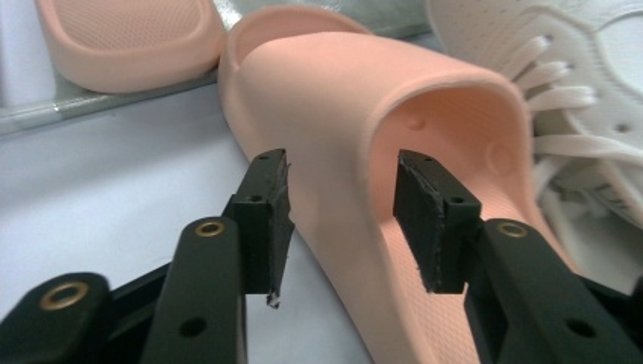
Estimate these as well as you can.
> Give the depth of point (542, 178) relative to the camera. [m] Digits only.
0.145
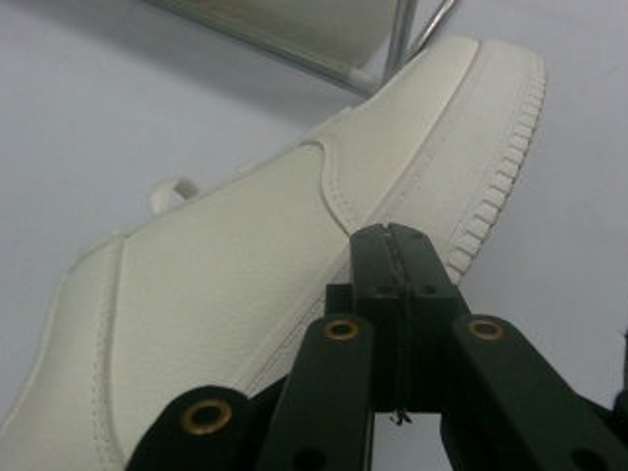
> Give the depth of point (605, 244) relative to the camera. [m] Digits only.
0.221
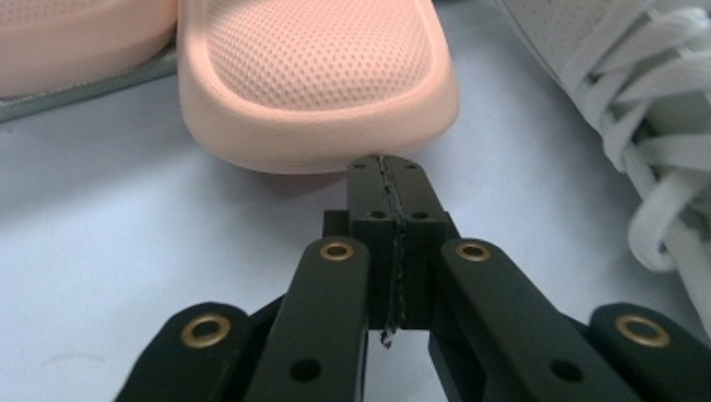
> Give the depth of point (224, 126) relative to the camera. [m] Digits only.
0.100
